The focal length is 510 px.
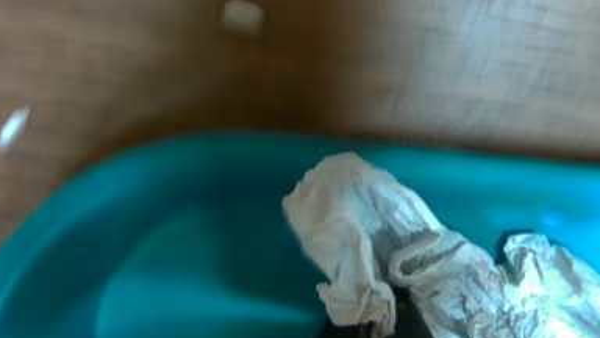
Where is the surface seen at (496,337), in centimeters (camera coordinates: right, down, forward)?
(3.7, 3.2, 9.4)

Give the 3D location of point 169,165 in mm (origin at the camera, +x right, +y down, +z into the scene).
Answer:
(-21, -1, 89)

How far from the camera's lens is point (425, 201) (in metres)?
0.092

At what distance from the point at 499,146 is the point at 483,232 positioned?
17mm

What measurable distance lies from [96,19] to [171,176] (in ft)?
0.099

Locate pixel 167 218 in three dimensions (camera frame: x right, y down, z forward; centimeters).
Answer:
(-2.3, 0.9, 9.6)

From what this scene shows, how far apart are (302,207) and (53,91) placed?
4.9 centimetres

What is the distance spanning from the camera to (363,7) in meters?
0.086

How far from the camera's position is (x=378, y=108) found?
0.091m

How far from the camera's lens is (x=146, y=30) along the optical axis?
0.300ft

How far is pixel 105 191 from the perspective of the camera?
0.089 meters

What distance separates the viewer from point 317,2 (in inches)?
3.42

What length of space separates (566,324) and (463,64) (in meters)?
0.054

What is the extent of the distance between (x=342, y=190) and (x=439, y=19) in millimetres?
35

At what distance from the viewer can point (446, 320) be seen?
0.306 feet

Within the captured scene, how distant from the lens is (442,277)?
0.093 m

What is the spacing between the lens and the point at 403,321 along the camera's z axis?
7.7 cm
